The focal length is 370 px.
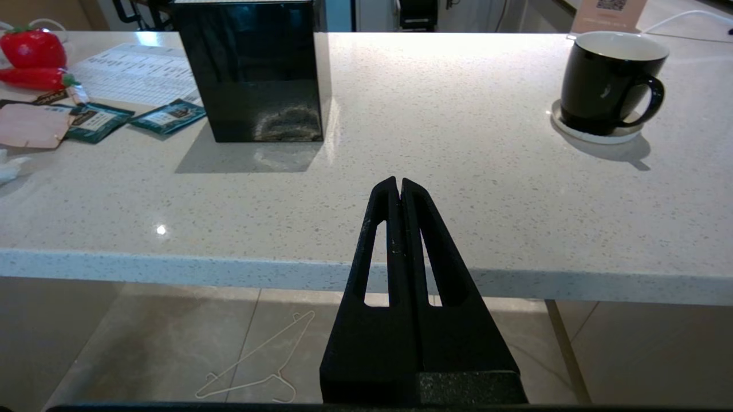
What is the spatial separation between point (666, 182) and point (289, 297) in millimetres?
1175

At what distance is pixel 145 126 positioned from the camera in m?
0.482

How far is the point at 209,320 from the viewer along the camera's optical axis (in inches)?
50.51

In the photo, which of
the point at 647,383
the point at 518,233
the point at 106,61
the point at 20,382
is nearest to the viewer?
the point at 518,233

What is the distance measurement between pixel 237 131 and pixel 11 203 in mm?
244

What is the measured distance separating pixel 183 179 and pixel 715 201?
0.548m

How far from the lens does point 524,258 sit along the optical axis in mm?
314

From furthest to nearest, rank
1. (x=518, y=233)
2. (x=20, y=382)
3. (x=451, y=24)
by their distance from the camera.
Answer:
(x=451, y=24) → (x=20, y=382) → (x=518, y=233)

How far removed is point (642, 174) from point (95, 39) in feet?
3.239

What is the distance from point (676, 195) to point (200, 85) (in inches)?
20.15

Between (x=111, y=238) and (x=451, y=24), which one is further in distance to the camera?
(x=451, y=24)

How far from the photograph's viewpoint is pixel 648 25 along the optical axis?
2.470ft

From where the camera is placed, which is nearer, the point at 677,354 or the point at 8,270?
the point at 8,270

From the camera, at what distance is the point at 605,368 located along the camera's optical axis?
0.975 meters

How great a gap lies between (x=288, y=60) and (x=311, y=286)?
0.235 m

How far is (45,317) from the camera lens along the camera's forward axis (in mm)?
1076

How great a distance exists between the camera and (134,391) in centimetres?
112.4

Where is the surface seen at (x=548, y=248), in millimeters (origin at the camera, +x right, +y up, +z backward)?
(159, -34, -322)

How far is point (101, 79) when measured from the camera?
2.008 ft

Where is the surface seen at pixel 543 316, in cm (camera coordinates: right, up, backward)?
(61.2, -37.0, -127.0)

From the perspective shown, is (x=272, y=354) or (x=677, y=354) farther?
(x=272, y=354)

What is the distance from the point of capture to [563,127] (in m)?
0.460

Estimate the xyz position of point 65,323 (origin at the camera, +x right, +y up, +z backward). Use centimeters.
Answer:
(-94.2, -35.5, -114.2)
